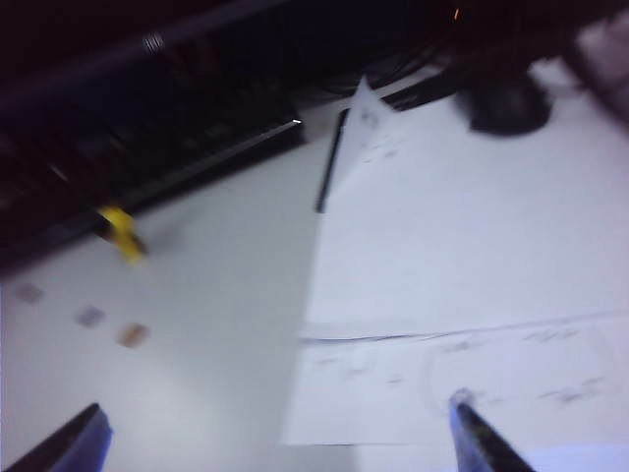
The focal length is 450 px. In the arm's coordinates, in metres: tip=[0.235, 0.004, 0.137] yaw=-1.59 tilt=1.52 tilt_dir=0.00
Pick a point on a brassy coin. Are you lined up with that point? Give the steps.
Brassy coin: pixel (132, 335)
Where the gripper would land, going straight down: below the image
Gap right in the image ≈ -0.188 m
Gap up in the image ≈ 0.175 m
Image right, in the arm's axes = (cos(yaw), sin(yaw)) = (cos(-1.59), sin(-1.59)) = (-0.019, -1.000)
Image up, in the arm's axes = (-sin(yaw), cos(yaw)) = (1.000, -0.019)
Move = gap right × image right + gap up × image up = -0.188 × (-0.019, -1.000) + 0.175 × (1.000, -0.019) = (0.179, 0.185) m
Goal = tip + move = (0.235, 0.004) + (0.179, 0.185) = (0.414, 0.189) m
Distance to move = √(0.179² + 0.185²) = 0.257 m
Lined up (within 0.02 m)? 0.257 ≥ 0.02, so no
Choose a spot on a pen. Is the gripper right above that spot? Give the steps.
Pen: pixel (328, 162)
Where the gripper would land, going straight down: below the image
Gap right in the image ≈ -0.029 m
Gap up in the image ≈ 0.350 m
Image right, in the arm's axes = (cos(yaw), sin(yaw)) = (cos(-1.59), sin(-1.59)) = (-0.019, -1.000)
Image up, in the arm's axes = (-sin(yaw), cos(yaw)) = (1.000, -0.019)
Move = gap right × image right + gap up × image up = -0.029 × (-0.019, -1.000) + 0.350 × (1.000, -0.019) = (0.351, 0.022) m
Goal = tip + move = (0.235, 0.004) + (0.351, 0.022) = (0.586, 0.026) m
Distance to move = √(0.351² + 0.022²) = 0.352 m
Lined up (within 0.02 m)? 0.352 ≥ 0.02, so no
